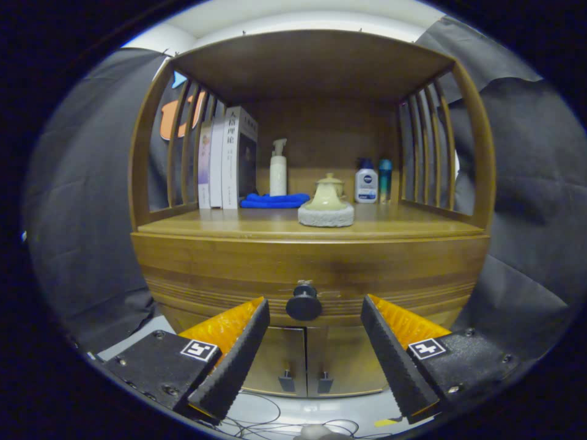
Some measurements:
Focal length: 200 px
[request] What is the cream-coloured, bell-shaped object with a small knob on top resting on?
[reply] A fuzzy, light grey pad
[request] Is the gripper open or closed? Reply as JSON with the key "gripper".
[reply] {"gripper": "open"}
[request] What's the straight distance from the spot at (392, 316) over to the white pump bottle located at (277, 168) in centimetres? Just the number.
[reply] 46.7
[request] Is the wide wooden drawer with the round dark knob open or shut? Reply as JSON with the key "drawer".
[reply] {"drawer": "shut"}
